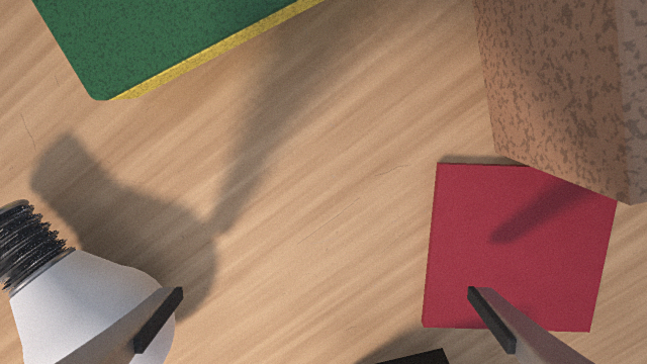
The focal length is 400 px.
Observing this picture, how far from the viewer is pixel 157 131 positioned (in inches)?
6.21

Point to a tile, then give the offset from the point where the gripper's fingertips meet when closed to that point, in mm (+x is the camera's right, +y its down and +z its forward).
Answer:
[515,245], offset (79, -15, 17)

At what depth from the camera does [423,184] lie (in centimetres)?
16.2

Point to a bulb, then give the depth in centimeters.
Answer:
(67, 290), 13.4 centimeters

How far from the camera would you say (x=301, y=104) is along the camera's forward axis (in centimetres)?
15.5

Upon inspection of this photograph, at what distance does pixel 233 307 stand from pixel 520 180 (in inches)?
5.21

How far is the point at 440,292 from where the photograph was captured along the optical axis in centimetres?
16.9

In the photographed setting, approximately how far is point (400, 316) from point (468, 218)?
54 mm

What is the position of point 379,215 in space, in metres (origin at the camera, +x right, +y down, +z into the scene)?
(0.023, 0.014, 0.165)

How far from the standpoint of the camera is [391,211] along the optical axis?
165mm

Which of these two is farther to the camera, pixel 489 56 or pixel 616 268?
pixel 616 268

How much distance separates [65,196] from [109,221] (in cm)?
2.0

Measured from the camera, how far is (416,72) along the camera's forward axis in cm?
15.2

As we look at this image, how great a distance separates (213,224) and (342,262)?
5.7 cm

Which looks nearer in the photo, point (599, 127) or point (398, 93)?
point (599, 127)

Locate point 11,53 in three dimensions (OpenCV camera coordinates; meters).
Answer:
(-0.119, -0.049, 0.151)

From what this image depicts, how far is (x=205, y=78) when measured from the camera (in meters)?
0.15

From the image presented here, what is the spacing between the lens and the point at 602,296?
0.17 meters

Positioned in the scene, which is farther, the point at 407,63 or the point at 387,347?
the point at 387,347
